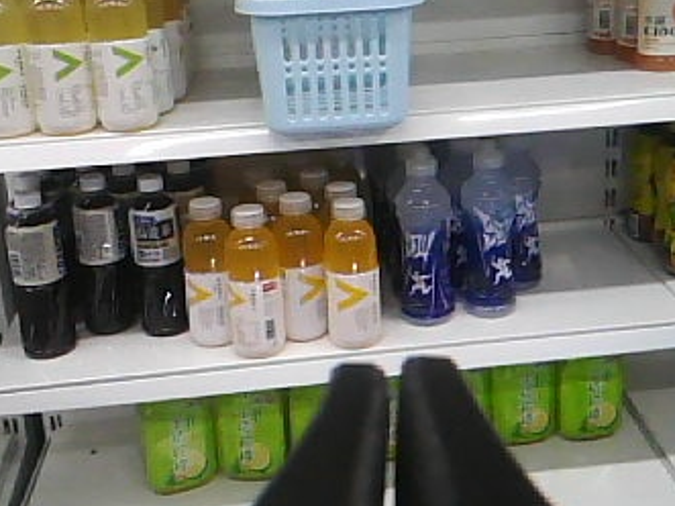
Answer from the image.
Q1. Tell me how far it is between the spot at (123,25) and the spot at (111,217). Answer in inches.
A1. Around 9.4 inches.

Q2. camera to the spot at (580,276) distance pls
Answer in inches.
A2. Around 50.7 inches.

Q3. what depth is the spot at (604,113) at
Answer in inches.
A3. Around 40.2 inches.

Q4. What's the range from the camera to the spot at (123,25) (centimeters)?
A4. Around 99.3 centimeters.

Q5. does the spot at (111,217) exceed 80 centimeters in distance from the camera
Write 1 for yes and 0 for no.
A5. 1

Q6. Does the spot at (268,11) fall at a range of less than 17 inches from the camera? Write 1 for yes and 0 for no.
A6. 0

